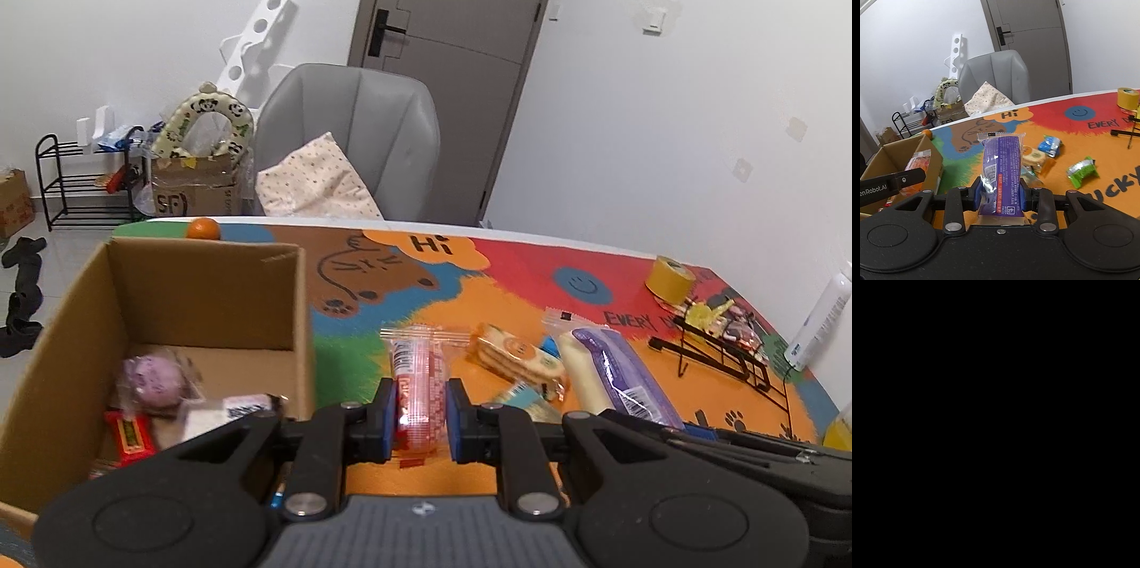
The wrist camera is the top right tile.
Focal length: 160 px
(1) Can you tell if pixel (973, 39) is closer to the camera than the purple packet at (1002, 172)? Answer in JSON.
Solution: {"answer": false}
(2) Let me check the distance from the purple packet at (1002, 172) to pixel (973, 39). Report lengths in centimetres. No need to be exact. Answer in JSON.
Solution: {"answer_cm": 188}
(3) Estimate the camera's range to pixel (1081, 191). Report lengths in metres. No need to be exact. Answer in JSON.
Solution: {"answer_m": 0.23}
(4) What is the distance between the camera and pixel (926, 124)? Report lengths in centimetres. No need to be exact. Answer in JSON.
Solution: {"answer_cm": 195}
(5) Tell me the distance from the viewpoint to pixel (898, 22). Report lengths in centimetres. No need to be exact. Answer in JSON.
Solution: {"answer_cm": 132}
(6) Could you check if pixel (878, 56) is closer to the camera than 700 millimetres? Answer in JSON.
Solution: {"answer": false}
